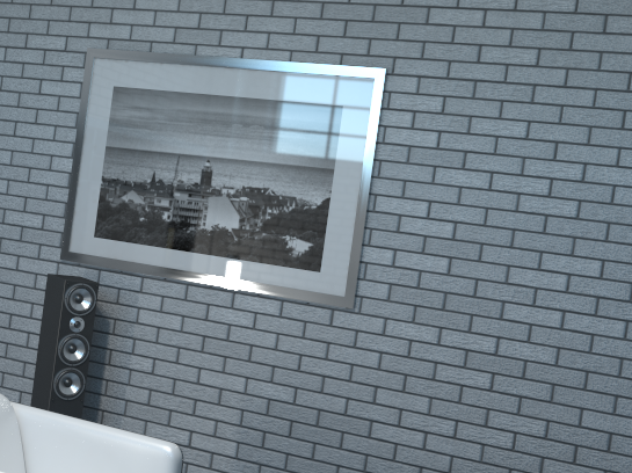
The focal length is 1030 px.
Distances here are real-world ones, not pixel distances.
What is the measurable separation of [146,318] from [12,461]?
1321 millimetres

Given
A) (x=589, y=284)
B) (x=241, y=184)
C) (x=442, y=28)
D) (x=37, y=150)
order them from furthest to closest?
(x=37, y=150) → (x=241, y=184) → (x=442, y=28) → (x=589, y=284)

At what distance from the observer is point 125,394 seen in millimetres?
4712

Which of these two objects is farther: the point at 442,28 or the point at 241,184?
the point at 241,184

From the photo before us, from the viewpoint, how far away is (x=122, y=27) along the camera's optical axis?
4.80 m

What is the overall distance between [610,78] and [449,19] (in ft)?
2.27

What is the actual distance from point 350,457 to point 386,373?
39cm

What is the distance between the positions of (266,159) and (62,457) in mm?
1617

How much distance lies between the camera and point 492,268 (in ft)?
13.5

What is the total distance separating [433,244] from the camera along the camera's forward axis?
165 inches

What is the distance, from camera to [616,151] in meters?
3.96

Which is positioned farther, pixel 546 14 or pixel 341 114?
pixel 341 114

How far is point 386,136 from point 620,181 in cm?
96

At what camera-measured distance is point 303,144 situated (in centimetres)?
442

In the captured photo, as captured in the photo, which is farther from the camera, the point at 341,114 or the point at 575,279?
the point at 341,114

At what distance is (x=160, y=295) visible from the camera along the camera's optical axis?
4.67 metres

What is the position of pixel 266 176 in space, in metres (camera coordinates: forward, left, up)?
(4.48, 0.22, 0.26)

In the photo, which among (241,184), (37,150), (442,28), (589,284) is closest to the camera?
(589,284)

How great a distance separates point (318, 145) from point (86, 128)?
3.88 ft

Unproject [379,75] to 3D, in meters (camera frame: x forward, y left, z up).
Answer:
(4.30, -0.26, 0.67)

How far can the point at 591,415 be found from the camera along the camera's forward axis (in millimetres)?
3950

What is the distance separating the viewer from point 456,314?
4.16 metres

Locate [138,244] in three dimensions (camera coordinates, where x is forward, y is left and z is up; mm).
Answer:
(4700, 815, -35)
